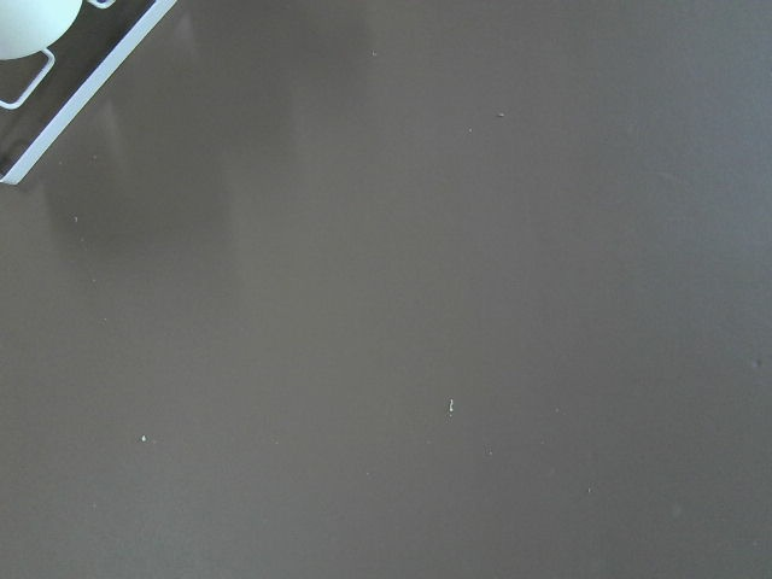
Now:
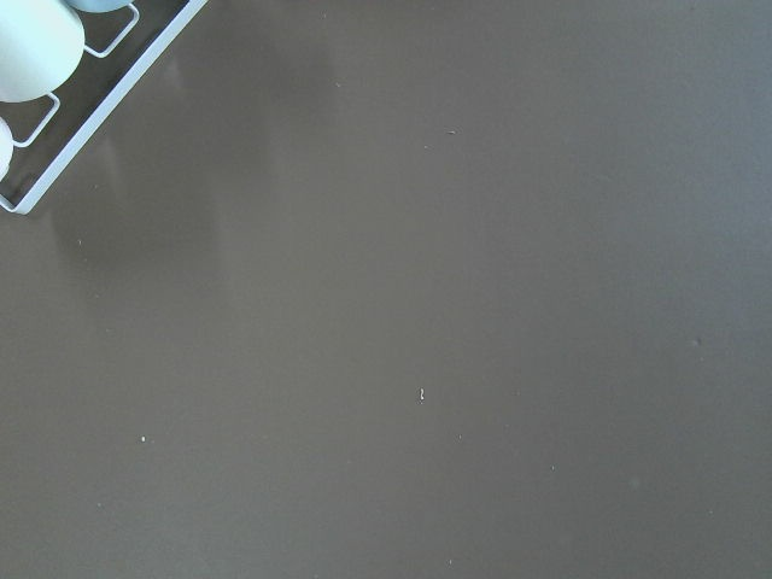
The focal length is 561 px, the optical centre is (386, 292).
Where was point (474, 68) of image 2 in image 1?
[530, 40]
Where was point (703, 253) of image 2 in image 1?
out of view
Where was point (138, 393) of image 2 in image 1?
[138, 390]
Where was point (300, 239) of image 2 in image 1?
[324, 228]
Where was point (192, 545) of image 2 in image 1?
[194, 554]
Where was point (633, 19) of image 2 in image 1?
out of view
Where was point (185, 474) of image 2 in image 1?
[188, 479]
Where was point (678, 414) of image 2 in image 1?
[729, 439]
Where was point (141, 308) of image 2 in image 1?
[144, 296]
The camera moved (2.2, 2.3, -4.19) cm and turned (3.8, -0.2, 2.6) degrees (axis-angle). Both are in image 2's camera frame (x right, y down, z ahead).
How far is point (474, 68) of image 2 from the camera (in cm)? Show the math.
Same point in image 1: (530, 40)
Lens distortion: small
Without the rotation = (530, 40) rotated by (-3.8, 0.2, -2.6) degrees = (518, 77)
Shift in x = 518 - 474 = 44 px
Pixels from centre = 518 - 386 = 132 px
Depth = (focal length * move right - pixels from centre * move ahead) / shift = (561 * 2.2 - 132 * (-4.19)) / 44 = (1234.2 - (-553.08)) / 44 = 1787.28 / 44 = 40.6 cm
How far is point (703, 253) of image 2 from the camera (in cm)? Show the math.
Same point in image 1: out of view, so can't triangulate
Depth ≈ 40.4 cm
